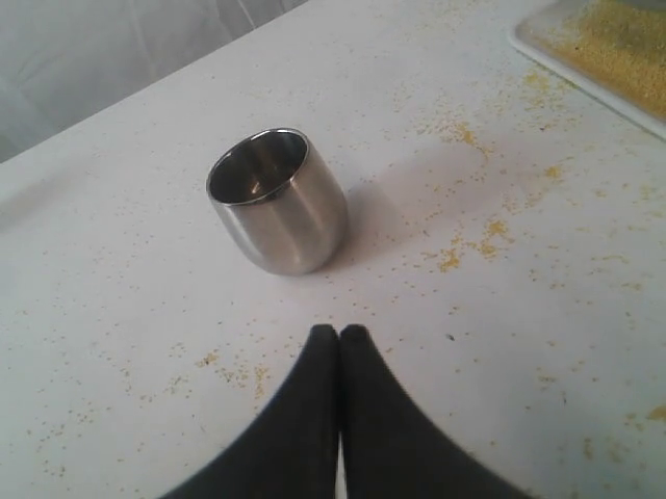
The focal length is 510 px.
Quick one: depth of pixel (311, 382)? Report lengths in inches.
3.5 inches
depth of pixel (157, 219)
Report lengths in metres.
0.443 metres
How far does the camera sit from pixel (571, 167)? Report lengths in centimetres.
31.3 centimetres
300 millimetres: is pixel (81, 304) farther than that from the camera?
yes
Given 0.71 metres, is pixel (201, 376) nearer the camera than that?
yes
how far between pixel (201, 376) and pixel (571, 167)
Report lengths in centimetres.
25.5 centimetres
